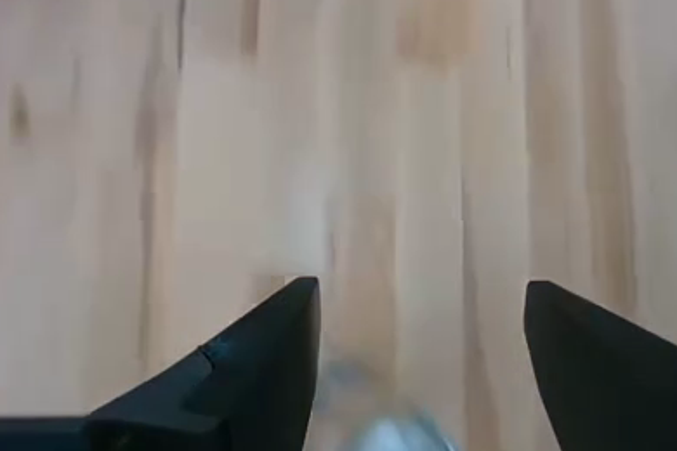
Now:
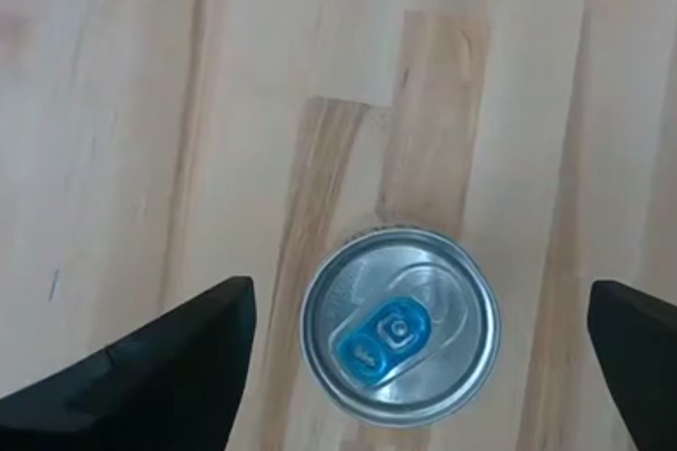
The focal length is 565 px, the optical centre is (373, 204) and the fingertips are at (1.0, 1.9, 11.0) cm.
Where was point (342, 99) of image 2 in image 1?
[283, 274]
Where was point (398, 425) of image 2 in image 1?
out of view
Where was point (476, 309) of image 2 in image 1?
out of view
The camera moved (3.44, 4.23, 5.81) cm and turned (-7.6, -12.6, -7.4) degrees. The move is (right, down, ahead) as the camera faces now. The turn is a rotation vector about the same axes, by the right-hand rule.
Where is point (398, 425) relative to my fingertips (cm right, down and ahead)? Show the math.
Same point in image 1: out of view, so can't triangulate
Depth ≈ 14.3 cm
Right of the camera = (x - centre x) * depth / focal length = (398 - 373) * 14.3 / 565 = 0.6 cm
Down from the camera = (y - centre y) * depth / focal length = (425 - 204) * 14.3 / 565 = 5.6 cm
From the fingertips = (right, down, depth) - fingertips = (0.6, 5.6, 14.3) - (1.0, 1.9, 11.0) = (-0.4, 3.7, 3.3) cm
Would closing now pinch that exact spot? no
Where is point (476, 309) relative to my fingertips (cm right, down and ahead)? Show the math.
Same point in image 1: out of view, so can't triangulate
Depth ≈ 14.5 cm
Right of the camera = (x - centre x) * depth / focal length = (476 - 373) * 14.5 / 565 = 2.6 cm
Down from the camera = (y - centre y) * depth / focal length = (309 - 204) * 14.5 / 565 = 2.7 cm
From the fingertips = (right, down, depth) - fingertips = (2.6, 2.7, 14.5) - (1.0, 1.9, 11.0) = (1.6, 0.8, 3.5) cm
Would closing now pinch that exact spot? no
